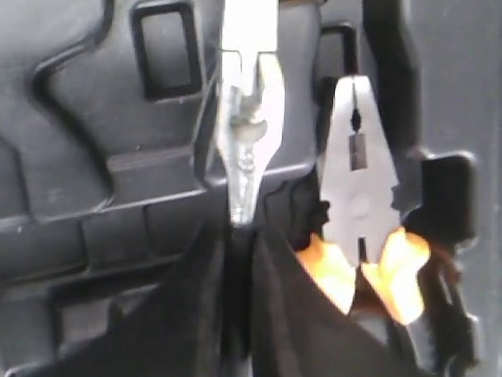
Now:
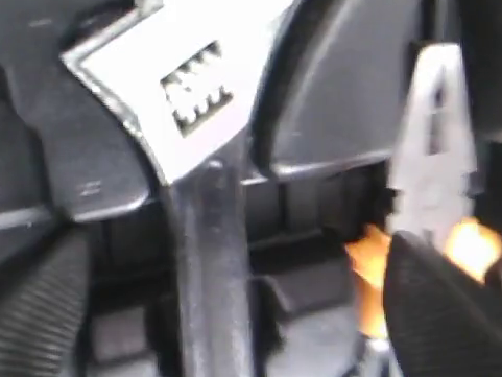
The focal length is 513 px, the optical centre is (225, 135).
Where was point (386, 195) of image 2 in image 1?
[323, 207]
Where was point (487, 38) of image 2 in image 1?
[391, 71]
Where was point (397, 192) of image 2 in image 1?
[328, 204]
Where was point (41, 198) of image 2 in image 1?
[23, 205]
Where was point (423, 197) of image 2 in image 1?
[353, 208]
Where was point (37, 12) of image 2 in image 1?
[14, 62]
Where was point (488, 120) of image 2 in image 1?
[400, 140]
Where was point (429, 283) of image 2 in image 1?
on the gripper
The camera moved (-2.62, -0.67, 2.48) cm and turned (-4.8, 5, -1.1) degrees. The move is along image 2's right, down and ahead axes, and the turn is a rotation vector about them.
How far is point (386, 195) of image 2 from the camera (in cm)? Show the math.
Match in image 1: (323, 207)
Lens distortion: small
Corrected for the turn = (323, 207) rotated by (4.8, -5, 1.1) degrees = (276, 164)
Shift in x = 276 - 386 = -110 px
Pixels from centre = 276 - 225 = 51 px
Depth = (focal length · move right - pixels from centre · move ahead) / shift = (513 · (-2.62) - 51 · 2.48) / (-110) = (-1344.06 - 126.48) / (-110) = -1470.54 / (-110) = 13.4 cm
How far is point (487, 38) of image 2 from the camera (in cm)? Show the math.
Match in image 1: (391, 71)
Lens distortion: small
Corrected for the turn = (391, 71) rotated by (4.8, -5, 1.1) degrees = (346, 32)
Shift in x = 346 - 487 = -141 px
Pixels from centre = 346 - 225 = 121 px
Depth = (focal length · move right - pixels from centre · move ahead) / shift = (513 · (-2.62) - 121 · 2.48) / (-141) = (-1344.06 - 300.08) / (-141) = -1644.14 / (-141) = 11.7 cm
